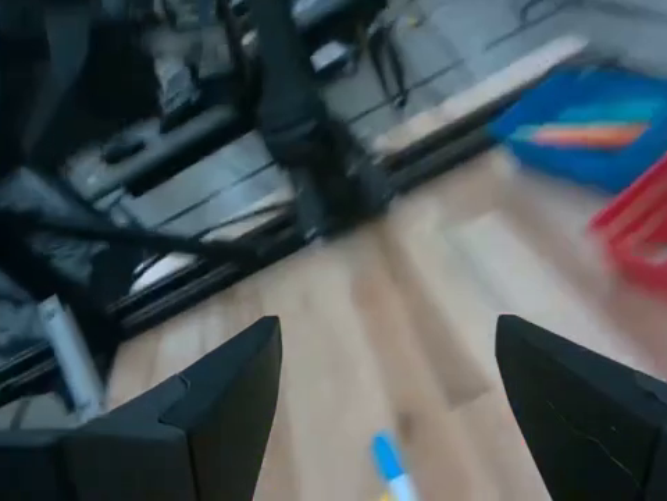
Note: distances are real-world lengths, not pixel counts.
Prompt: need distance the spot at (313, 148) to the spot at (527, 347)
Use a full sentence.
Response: Between the spot at (313, 148) and the spot at (527, 347), the distance is 44.4cm.

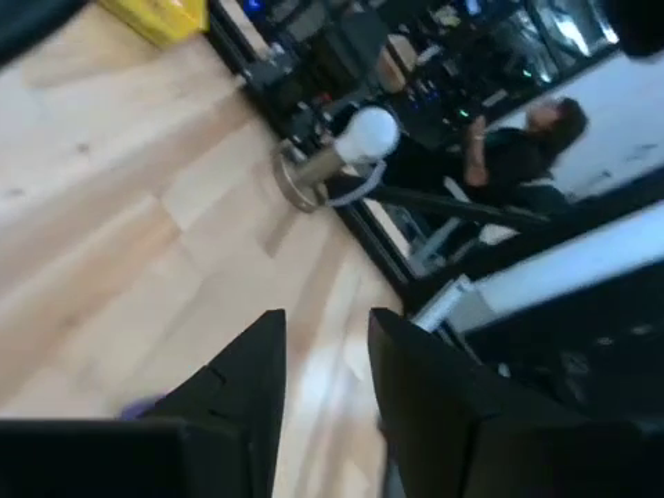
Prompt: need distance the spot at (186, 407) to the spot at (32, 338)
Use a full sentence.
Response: Between the spot at (186, 407) and the spot at (32, 338), the distance is 24.0cm.

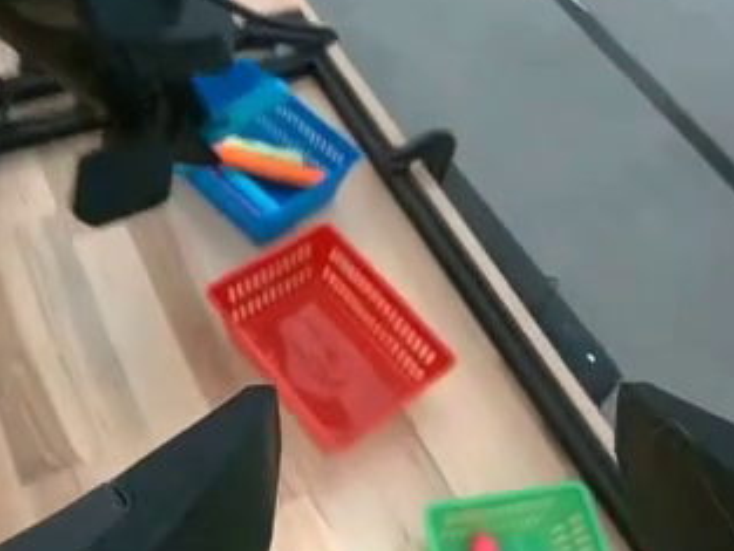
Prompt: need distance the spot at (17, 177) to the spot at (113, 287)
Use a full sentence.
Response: Between the spot at (17, 177) and the spot at (113, 287), the distance is 13.9cm.

